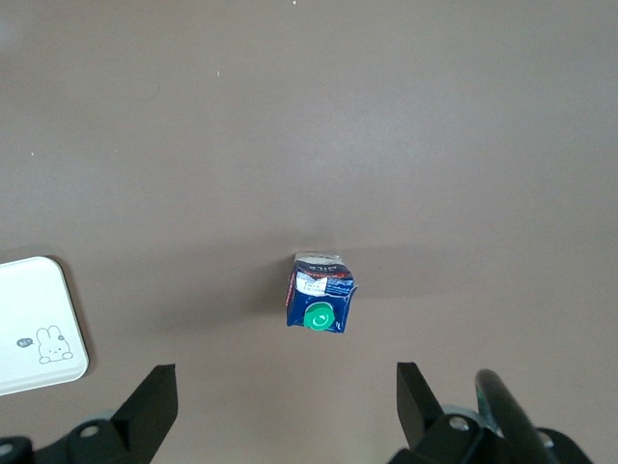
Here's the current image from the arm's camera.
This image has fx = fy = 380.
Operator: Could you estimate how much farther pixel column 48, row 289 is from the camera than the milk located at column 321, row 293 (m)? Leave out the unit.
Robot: 0.204
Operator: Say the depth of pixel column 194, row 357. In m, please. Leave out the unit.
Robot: 0.643
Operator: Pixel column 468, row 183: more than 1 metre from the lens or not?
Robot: no
